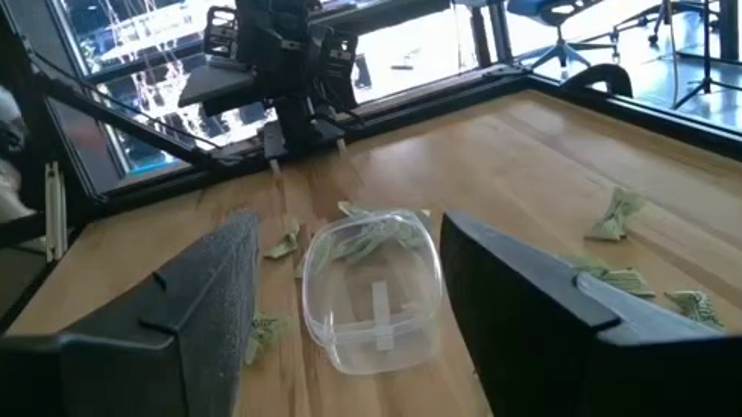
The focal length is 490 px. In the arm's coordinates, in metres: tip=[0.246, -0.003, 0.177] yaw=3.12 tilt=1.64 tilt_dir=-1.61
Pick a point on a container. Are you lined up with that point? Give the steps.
Container: pixel (372, 272)
Going straight down, the gripper lands: below the picture
Gap right in the picture ≈ -0.009 m
Gap up in the picture ≈ 0.276 m
Picture right, in the arm's axes = (cos(yaw), sin(yaw)) = (cos(3.12), sin(3.12)) = (-1.000, 0.022)
Picture up, in the arm's axes = (-sin(yaw), cos(yaw)) = (-0.022, -1.000)
Move = gap right · picture right + gap up · picture up = -0.009 · (-1.000, 0.022) + 0.276 · (-0.022, -1.000) = (0.003, -0.276) m
New position = tip + move = (0.246, -0.003) + (0.003, -0.276) = (0.249, -0.279) m
Distance to move = √(0.003² + (-0.276)²) = 0.276 m
Lined up (within 0.02 m)? 0.276 ≥ 0.02, so no
